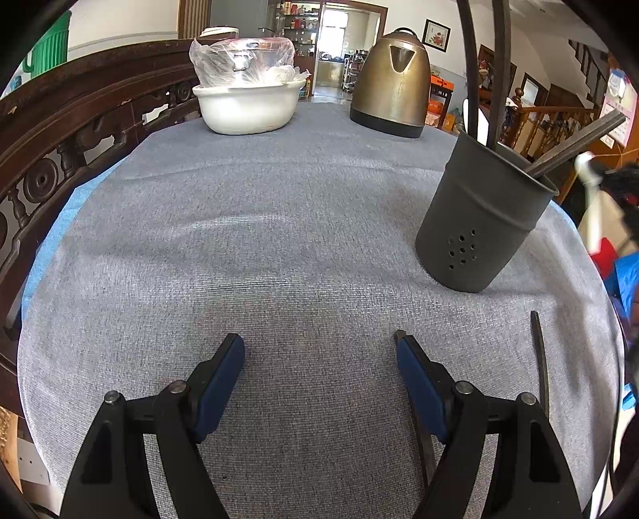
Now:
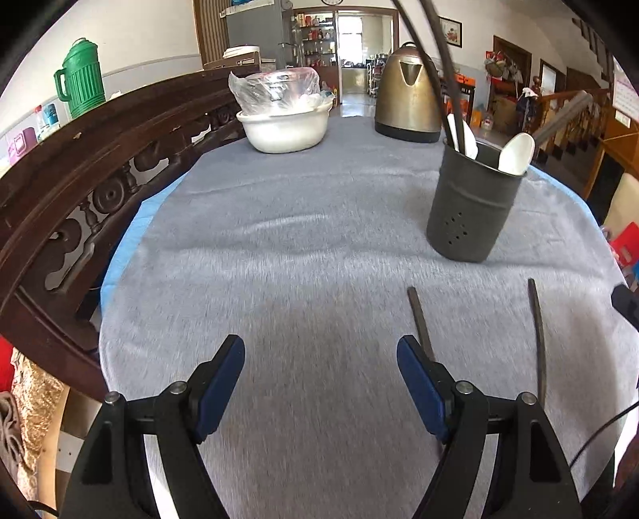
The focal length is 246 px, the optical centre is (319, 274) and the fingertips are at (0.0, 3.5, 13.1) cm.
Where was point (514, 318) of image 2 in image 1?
[519, 364]
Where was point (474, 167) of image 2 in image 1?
[498, 168]
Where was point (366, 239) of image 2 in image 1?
[336, 254]
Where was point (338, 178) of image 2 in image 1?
[302, 167]
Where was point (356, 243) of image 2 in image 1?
[323, 260]
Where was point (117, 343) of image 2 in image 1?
[32, 380]
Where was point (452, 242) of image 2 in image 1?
[454, 266]
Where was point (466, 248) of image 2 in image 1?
[470, 275]
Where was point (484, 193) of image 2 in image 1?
[504, 205]
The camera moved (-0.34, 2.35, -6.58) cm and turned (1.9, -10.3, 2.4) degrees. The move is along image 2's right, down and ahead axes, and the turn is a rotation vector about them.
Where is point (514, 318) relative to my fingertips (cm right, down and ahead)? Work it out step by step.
Same point in image 1: (519, 364)
Lens distortion: too large to triangulate
Depth ≈ 16.0 cm
Right of the camera ≈ 16.9 cm
Down from the camera ≈ 3.8 cm
Offset = (right, down, depth) − fingertips = (16.9, 3.8, 16.0) − (0.0, 3.5, 13.1) = (16.9, 0.3, 2.9) cm
Between the fingers? no
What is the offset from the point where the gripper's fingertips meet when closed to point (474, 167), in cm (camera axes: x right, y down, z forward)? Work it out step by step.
Same point in image 1: (498, 168)
Lens distortion: too large to triangulate
Depth ≈ 14.1 cm
Right of the camera ≈ 11.3 cm
Down from the camera ≈ -7.8 cm
Offset = (right, down, depth) − fingertips = (11.3, -7.8, 14.1) − (0.0, 3.5, 13.1) = (11.3, -11.3, 1.0) cm
Between the fingers? no
